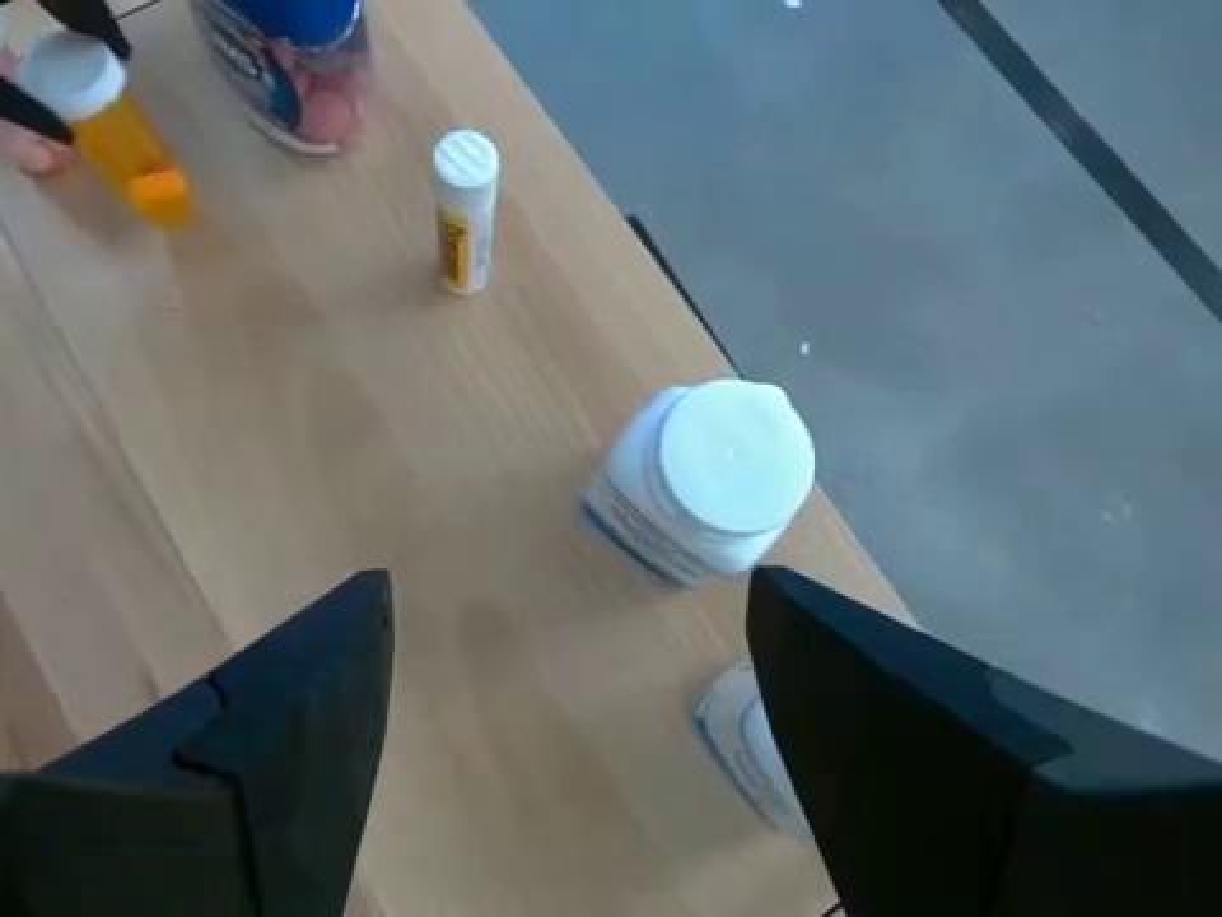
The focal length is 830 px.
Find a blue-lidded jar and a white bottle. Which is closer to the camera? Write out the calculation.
Blue-lidded jar: at (288, 42), depth ≈ 24.1 cm
White bottle: at (701, 485), depth ≈ 19.7 cm
Depths: 19.7 < 24.1
Closer: white bottle
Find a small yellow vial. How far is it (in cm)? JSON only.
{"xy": [72, 75], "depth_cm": 23.0}
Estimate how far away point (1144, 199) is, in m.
1.495
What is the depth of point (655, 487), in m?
0.205
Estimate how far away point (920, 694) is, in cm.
7.0
